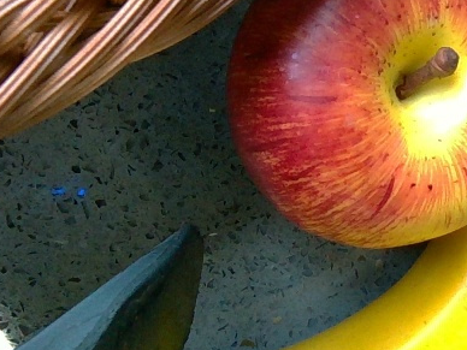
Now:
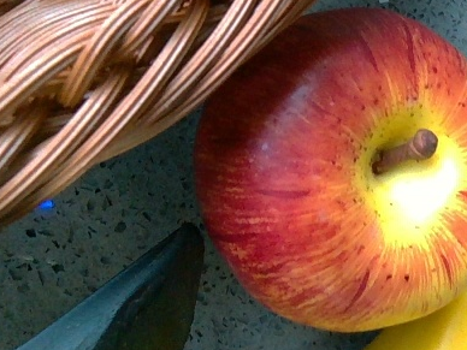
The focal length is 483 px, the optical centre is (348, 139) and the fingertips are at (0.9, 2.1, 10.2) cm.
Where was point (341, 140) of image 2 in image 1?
[366, 52]
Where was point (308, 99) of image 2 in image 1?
[335, 12]
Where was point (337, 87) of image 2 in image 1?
[362, 1]
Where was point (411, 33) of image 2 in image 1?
out of view
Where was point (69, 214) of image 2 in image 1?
[110, 152]
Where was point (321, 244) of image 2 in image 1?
[349, 149]
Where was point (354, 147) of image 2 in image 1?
[378, 59]
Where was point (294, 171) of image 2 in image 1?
[322, 78]
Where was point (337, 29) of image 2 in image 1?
out of view
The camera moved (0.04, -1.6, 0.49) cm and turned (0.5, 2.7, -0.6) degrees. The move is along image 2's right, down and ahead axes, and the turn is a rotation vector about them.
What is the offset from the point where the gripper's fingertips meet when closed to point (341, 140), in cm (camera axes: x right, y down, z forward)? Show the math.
In image 1: (366, 52)
Lens distortion: small
With the camera's turn undone = (366, 52) rotated by (-0.5, -2.7, 0.6) degrees = (344, 56)
Shift in y = 56 - 140 = -84 px
Pixels from centre = 56 - 139 = -83 px
Depth = (focal length * move down - pixels from centre * move ahead) / shift = (483 * (-1.6) - (-83) * 0.49) / (-84) = (-772.8 - (-40.67)) / (-84) = -732.13 / (-84) = 8.7 cm
Right of the camera = (x - centre x) * depth / focal length = (341 - 348) * 8.7 / 483 = -0.1 cm
Down from the camera = (y - centre y) * depth / focal length = (140 - 139) * 8.7 / 483 = 0.0 cm
From the fingertips = (right, down, depth) - fingertips = (-0.1, 0.0, 8.7) - (0.9, 2.1, 10.2) = (-1.0, -2.1, -1.5) cm
Is that point where the fingertips would close? no
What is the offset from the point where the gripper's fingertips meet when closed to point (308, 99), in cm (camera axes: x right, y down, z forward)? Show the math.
In image 1: (335, 12)
Lens distortion: small
With the camera's turn undone = (335, 12) rotated by (-0.5, -2.7, 0.6) degrees = (314, 16)
Shift in y = 16 - 99 = -83 px
Pixels from centre = 16 - 139 = -123 px
Depth = (focal length * move down - pixels from centre * move ahead) / shift = (483 * (-1.6) - (-123) * 0.49) / (-83) = (-772.8 - (-60.27)) / (-83) = -712.53 / (-83) = 8.6 cm
Right of the camera = (x - centre x) * depth / focal length = (308 - 348) * 8.6 / 483 = -0.7 cm
Down from the camera = (y - centre y) * depth / focal length = (99 - 139) * 8.6 / 483 = -0.7 cm
From the fingertips = (right, down, depth) - fingertips = (-0.7, -0.7, 8.6) - (0.9, 2.1, 10.2) = (-1.6, -2.8, -1.6) cm
Is that point where the fingertips would close? no
